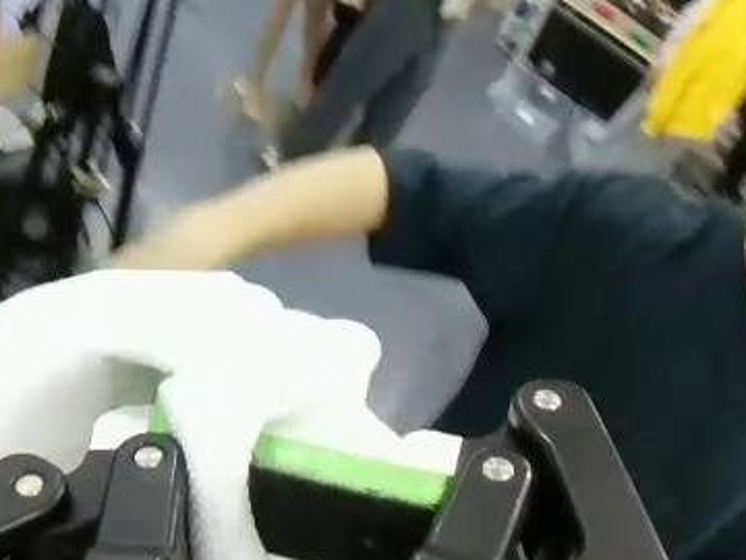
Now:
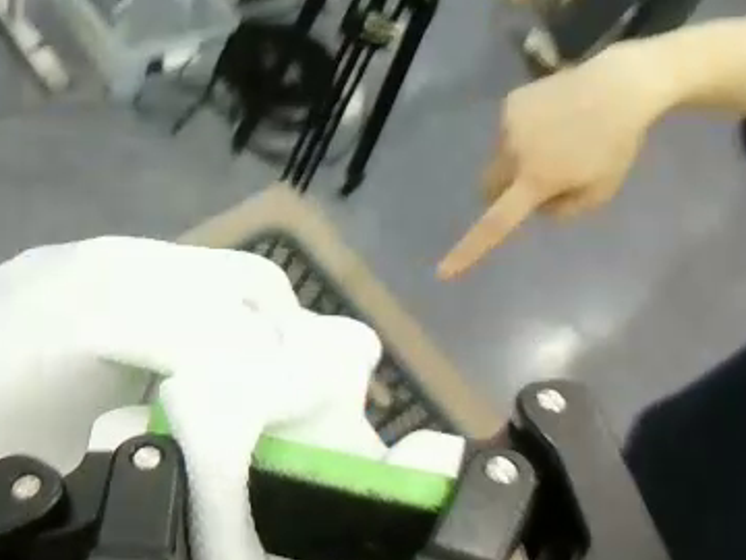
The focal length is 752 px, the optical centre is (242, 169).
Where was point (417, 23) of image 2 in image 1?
[127, 170]
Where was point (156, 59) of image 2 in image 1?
out of view
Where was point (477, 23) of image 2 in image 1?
[216, 147]
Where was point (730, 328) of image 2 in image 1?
hidden
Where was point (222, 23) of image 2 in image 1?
out of view
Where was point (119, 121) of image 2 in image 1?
out of view
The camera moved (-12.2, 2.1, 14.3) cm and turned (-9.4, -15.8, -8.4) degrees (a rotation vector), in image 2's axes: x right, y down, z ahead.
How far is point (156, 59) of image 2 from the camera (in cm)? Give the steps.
Match in image 1: out of view, so can't triangulate
Estimated depth: about 186.5 cm
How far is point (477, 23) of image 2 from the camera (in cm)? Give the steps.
Match in image 1: (216, 147)
Lens distortion: too large to triangulate
Estimated depth: about 251.0 cm
